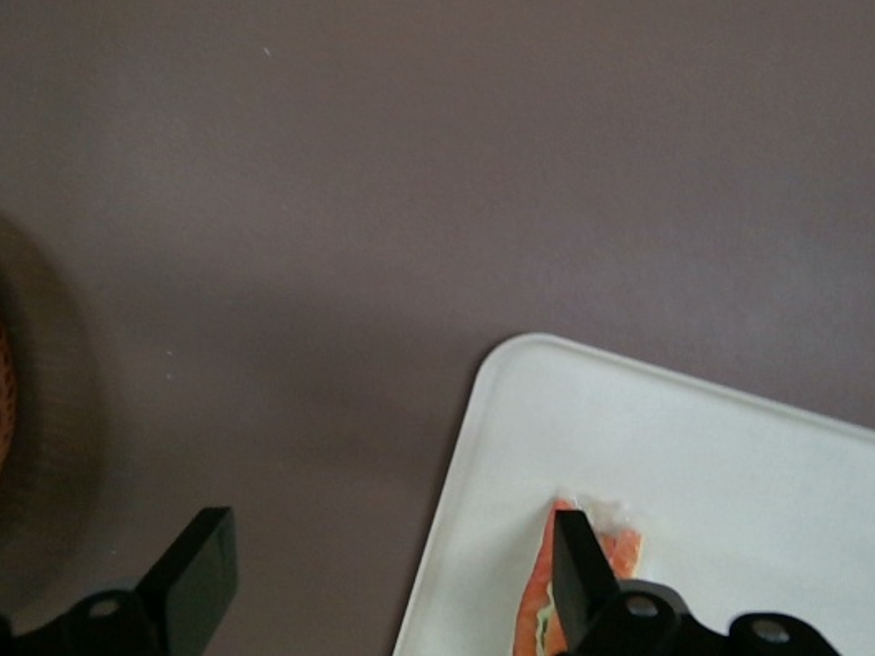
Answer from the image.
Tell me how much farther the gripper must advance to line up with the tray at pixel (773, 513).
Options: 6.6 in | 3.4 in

6.6 in

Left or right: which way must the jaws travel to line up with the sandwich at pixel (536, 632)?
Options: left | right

right

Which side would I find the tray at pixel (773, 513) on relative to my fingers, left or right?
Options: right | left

right

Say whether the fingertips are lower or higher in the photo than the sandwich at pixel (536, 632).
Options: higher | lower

higher

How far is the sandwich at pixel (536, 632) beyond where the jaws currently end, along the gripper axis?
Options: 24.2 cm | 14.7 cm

14.7 cm

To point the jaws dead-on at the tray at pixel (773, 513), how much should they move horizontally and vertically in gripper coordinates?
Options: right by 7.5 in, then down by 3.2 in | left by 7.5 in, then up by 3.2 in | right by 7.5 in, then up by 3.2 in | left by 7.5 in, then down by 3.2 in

right by 7.5 in, then down by 3.2 in

